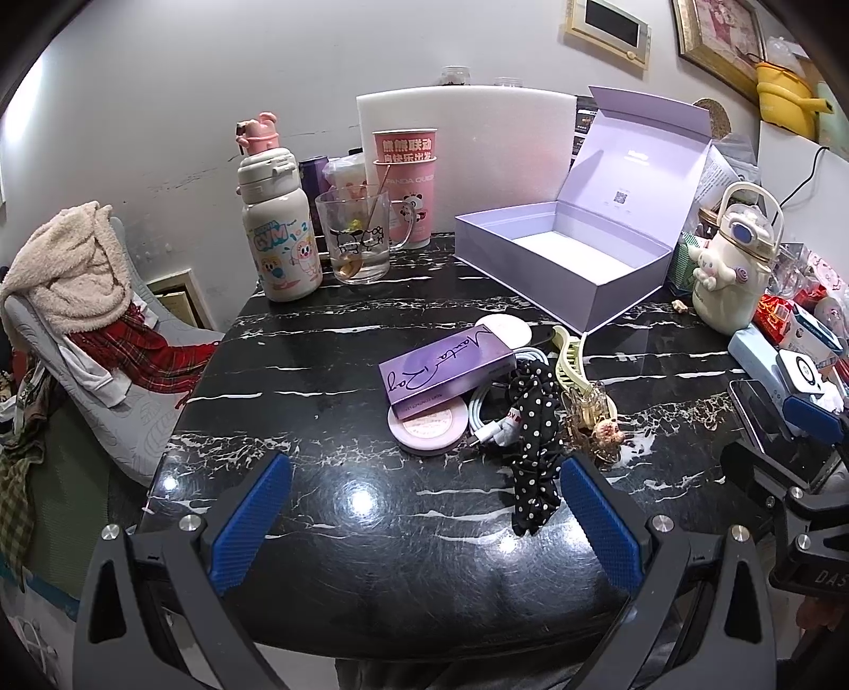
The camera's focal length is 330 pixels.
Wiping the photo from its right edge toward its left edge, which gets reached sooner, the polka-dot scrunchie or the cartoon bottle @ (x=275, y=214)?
the polka-dot scrunchie
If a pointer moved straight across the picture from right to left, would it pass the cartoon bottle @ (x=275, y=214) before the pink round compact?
no
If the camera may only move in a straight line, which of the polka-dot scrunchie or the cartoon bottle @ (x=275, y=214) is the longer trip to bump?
the cartoon bottle
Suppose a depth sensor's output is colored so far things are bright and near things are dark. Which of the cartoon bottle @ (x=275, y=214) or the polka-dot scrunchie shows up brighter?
the cartoon bottle
